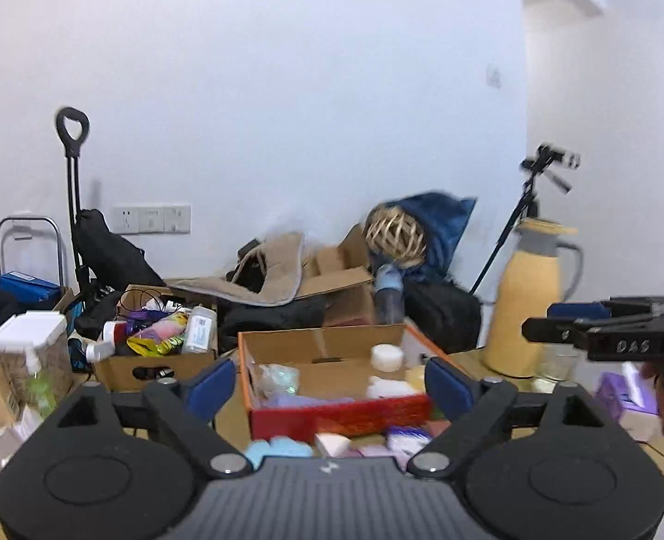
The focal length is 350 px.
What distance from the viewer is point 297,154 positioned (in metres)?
1.064

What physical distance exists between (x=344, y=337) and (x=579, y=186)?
5.288 feet

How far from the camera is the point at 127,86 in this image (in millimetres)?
831

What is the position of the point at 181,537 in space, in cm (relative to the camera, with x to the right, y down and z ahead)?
(-2.3, 4.0, 3.7)

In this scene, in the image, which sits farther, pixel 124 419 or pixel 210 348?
pixel 210 348

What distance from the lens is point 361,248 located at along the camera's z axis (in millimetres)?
857

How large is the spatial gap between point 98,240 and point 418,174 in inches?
41.95

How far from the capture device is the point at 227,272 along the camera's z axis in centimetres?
105.3

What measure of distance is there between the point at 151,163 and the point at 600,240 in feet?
6.470

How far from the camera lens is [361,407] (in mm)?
417

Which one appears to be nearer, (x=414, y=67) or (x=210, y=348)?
(x=210, y=348)

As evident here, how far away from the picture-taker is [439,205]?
3.542ft

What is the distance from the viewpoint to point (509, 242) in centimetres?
142.2

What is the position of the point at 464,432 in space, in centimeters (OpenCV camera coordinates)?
(3.1, 3.7, 7.0)

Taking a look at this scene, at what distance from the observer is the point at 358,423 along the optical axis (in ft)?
1.393

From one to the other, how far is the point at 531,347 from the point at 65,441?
2.294ft

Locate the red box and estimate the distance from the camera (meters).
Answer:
(333, 415), 0.409 meters

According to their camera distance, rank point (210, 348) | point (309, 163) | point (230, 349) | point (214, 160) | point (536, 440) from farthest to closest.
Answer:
point (309, 163)
point (214, 160)
point (230, 349)
point (210, 348)
point (536, 440)
